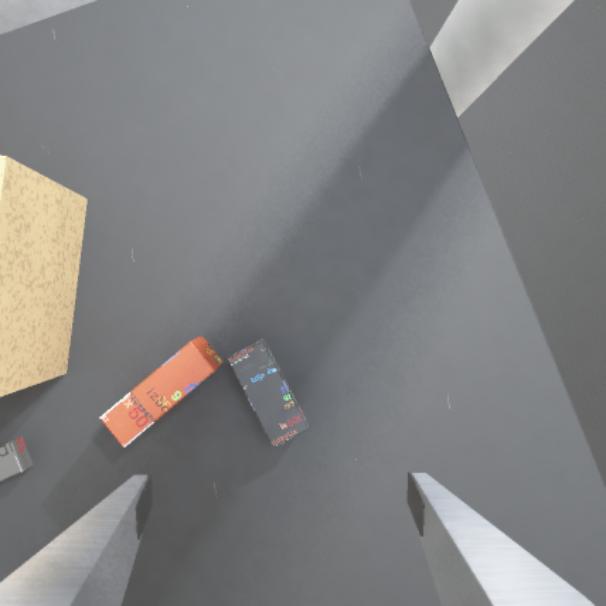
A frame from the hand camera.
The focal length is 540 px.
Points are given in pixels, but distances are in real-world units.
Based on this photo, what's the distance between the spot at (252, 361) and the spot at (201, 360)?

~37 mm

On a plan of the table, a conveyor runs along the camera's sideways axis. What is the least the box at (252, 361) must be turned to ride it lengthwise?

~62 deg

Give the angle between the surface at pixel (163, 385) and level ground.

~0 deg

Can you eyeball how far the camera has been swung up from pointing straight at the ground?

~3 deg

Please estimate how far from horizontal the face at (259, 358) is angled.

~1 deg

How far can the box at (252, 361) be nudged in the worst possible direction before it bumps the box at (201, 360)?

~6 mm

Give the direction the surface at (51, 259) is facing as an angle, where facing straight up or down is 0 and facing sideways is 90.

~90 deg

